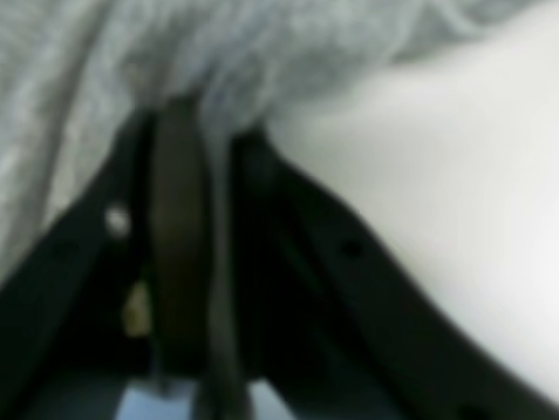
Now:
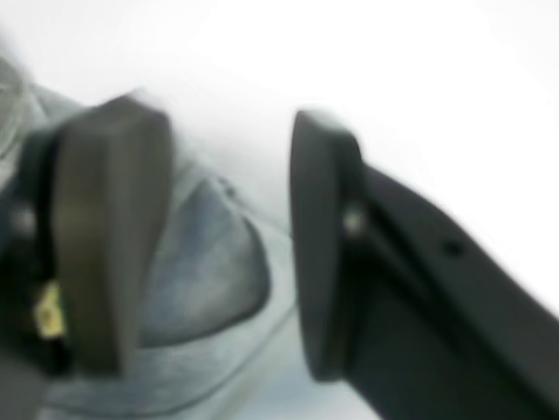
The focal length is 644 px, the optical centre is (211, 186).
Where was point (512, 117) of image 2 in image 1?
out of view
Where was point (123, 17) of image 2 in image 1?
out of view
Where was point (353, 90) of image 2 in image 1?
out of view
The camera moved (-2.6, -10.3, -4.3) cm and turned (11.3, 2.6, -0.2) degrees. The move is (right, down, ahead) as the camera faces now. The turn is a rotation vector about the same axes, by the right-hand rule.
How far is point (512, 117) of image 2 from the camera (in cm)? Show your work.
Same point in image 1: out of view, so can't triangulate
Estimated depth ≈ 19.0 cm
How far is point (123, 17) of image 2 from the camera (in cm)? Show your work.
Same point in image 1: out of view, so can't triangulate
Estimated depth ≈ 25.1 cm
